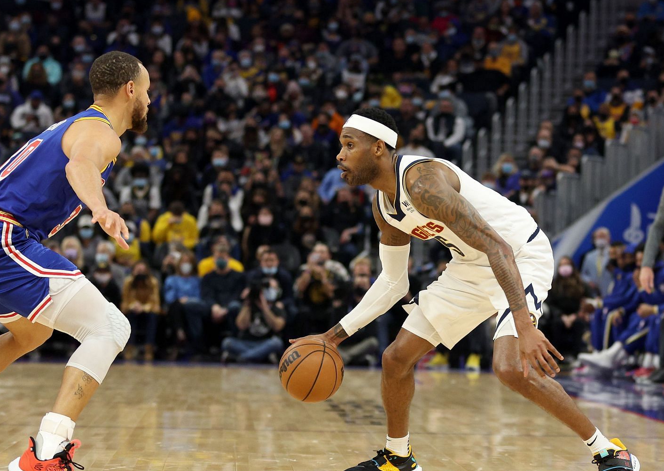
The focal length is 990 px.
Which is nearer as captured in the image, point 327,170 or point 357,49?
point 327,170

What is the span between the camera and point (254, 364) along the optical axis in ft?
38.0

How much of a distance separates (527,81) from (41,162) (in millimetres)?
13767

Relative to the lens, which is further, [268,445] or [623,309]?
[623,309]

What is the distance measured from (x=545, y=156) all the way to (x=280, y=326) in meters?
5.42

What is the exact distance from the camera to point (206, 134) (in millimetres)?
15259

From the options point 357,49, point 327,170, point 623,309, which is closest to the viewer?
point 623,309

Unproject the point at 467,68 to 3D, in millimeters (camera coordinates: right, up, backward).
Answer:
(2332, 2877, -17188)

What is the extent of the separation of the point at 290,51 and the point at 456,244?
13596mm

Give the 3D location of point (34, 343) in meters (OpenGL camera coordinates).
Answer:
(-1.35, -0.49, -4.45)

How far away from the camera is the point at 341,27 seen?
18689 mm

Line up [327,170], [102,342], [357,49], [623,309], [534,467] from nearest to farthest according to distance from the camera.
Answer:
1. [102,342]
2. [534,467]
3. [623,309]
4. [327,170]
5. [357,49]

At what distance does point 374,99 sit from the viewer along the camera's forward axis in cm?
1615

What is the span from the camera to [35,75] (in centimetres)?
1666

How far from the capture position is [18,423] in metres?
6.21

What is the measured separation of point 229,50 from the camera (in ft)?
59.0

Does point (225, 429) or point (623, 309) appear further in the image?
point (623, 309)

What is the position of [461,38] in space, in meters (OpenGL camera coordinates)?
(2.38, 3.61, -18.32)

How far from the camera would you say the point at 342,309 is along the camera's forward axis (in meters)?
11.6

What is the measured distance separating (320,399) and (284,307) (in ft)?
23.4

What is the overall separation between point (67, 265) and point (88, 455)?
1398 mm

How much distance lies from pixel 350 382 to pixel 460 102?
7473mm

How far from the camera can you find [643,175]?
560 inches
